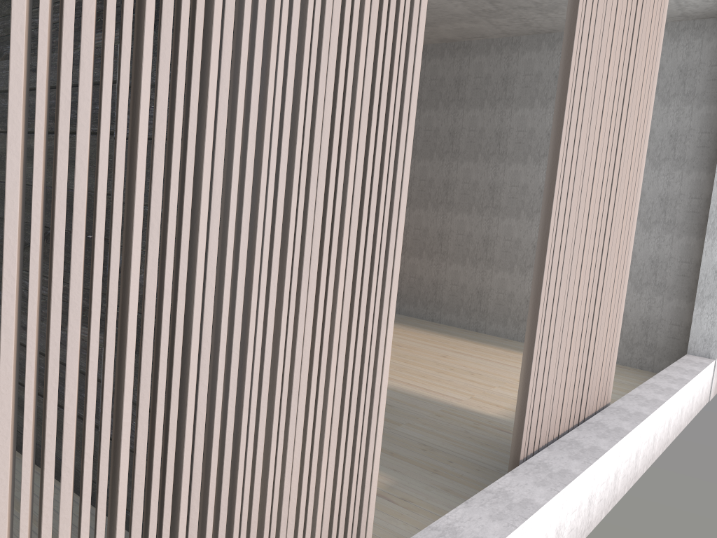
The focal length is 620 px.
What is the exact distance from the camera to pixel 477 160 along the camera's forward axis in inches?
234

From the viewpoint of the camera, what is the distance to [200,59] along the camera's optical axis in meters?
0.97

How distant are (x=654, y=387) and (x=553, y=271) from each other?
1.70m

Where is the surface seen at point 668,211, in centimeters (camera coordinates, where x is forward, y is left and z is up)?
(492, -245, 46)

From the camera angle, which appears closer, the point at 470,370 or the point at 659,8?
the point at 659,8

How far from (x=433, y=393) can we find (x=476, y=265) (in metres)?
2.34

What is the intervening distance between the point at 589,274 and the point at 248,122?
1966 millimetres

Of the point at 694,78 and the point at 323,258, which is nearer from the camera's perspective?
the point at 323,258

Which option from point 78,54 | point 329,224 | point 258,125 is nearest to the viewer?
point 258,125

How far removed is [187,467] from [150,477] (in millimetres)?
62

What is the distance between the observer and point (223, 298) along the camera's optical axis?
1.08 meters

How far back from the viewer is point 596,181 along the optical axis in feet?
8.28

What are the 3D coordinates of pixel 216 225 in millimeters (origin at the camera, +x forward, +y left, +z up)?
(1043, 238, 72)

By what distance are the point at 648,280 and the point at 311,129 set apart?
4538mm

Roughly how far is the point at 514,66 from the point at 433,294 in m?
2.30

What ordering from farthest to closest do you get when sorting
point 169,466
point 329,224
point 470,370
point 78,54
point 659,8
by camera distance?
point 470,370 > point 659,8 > point 78,54 > point 329,224 > point 169,466

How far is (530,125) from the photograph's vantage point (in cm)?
560

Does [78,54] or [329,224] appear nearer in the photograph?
[329,224]

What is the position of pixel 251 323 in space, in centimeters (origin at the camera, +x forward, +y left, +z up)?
(113, 20, -10)

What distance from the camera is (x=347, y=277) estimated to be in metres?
1.35

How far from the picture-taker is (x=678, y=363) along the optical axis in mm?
4225

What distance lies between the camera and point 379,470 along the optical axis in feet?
8.84

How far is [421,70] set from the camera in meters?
6.30
